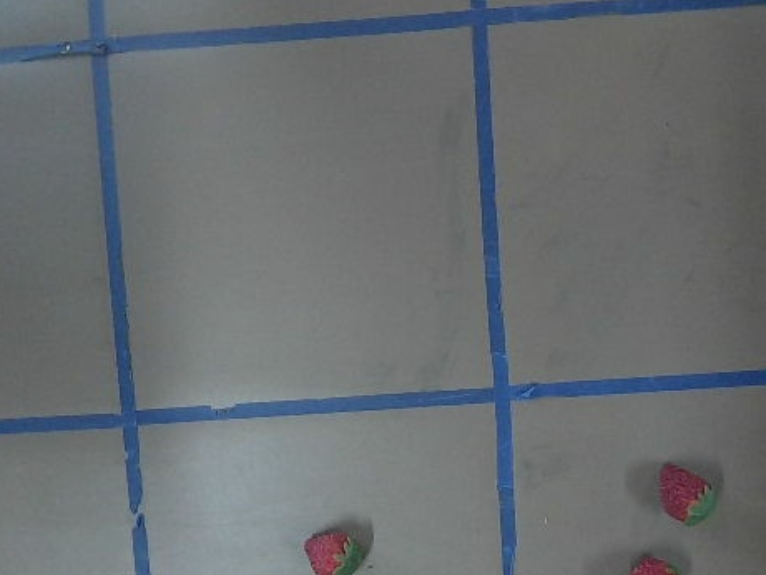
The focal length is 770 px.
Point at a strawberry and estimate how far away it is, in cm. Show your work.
Position in the image: (333, 552)
Opposite edges: (313, 535), (352, 574)
Span in pixels = √((352 - 313)² + (574 - 535)²) = 55 px
Real span ≈ 3.5 cm
Depth = focal length · real span / span in pixels = 770 · 3.5 / 55 = 49.0 cm
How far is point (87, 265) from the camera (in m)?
0.496
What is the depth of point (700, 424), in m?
0.500
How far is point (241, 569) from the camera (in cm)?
51.1
